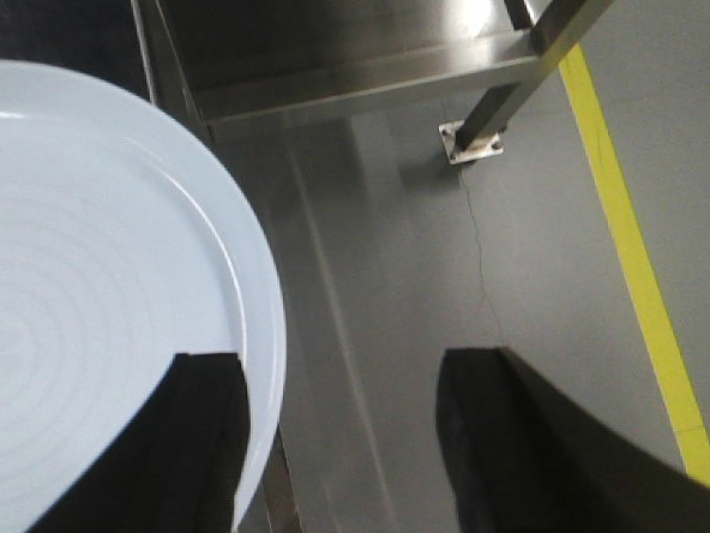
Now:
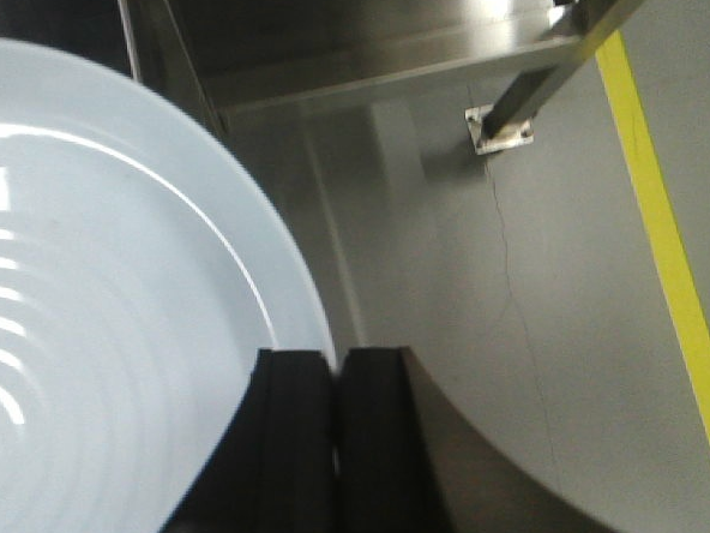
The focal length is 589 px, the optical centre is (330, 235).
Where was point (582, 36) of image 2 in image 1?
[539, 55]
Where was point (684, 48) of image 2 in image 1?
[643, 65]
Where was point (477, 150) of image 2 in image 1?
[451, 161]
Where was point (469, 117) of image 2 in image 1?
[443, 130]
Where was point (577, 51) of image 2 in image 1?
[537, 69]
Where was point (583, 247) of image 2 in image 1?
[551, 251]
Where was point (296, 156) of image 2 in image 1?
[282, 167]
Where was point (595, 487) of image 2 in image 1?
hidden
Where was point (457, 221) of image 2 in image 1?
[434, 227]
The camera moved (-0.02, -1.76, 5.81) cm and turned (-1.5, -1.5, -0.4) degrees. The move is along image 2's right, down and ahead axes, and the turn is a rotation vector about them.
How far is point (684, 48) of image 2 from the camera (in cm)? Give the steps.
In image 1: (643, 65)
Lens distortion: small
Without the rotation = (643, 65) rotated by (1.5, 1.5, 0.4) degrees = (667, 48)
Shift in x = 667 − 684 = -17 px
Pixels from centre = 667 − 330 = 337 px
Depth = (focal length × move right − pixels from centre × move ahead) ÷ shift = (589 × (-0.02) − 337 × 5.81) ÷ (-17) = (-11.78 − 1957.97) ÷ (-17) = -1969.75 ÷ (-17) = 115.9 cm
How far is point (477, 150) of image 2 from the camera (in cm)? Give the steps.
In image 1: (451, 161)
Lens distortion: small
Without the rotation = (451, 161) rotated by (1.5, 1.5, 0.4) degrees = (468, 146)
Shift in x = 468 − 477 = -9 px, too small to triangulate
Estimated depth ≈ 99.6 cm
